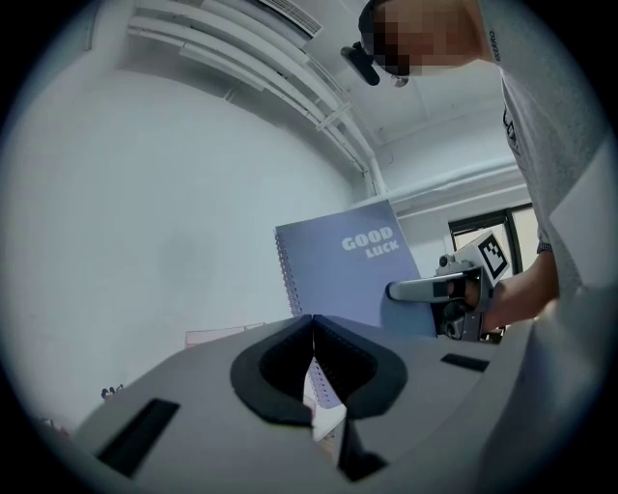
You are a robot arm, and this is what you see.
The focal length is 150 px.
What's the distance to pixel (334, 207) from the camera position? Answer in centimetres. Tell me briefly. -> The camera sees pixel (334, 207) at a depth of 143.3 cm.
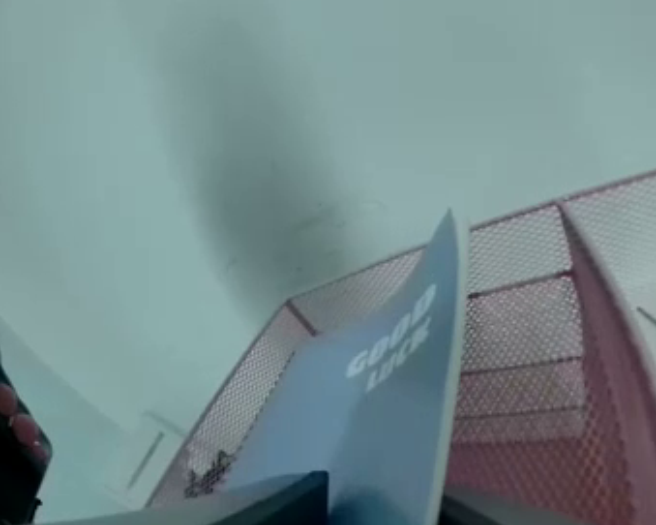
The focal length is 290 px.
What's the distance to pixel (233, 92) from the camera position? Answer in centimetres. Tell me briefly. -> The camera sees pixel (233, 92) at a depth of 35.5 cm.
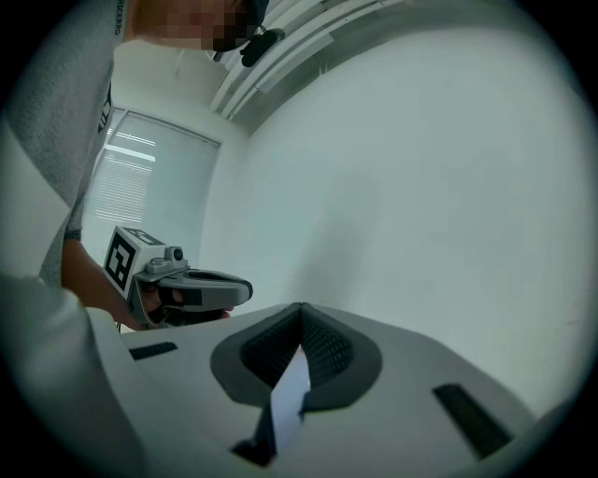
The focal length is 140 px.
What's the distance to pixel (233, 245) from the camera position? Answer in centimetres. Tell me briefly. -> The camera sees pixel (233, 245) at a depth of 101.5 cm.
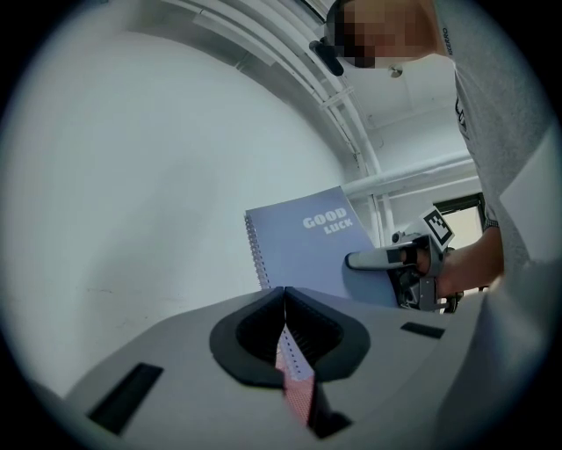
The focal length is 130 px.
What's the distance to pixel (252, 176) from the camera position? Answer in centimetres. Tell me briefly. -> The camera sees pixel (252, 176) at a depth of 59.2 cm.
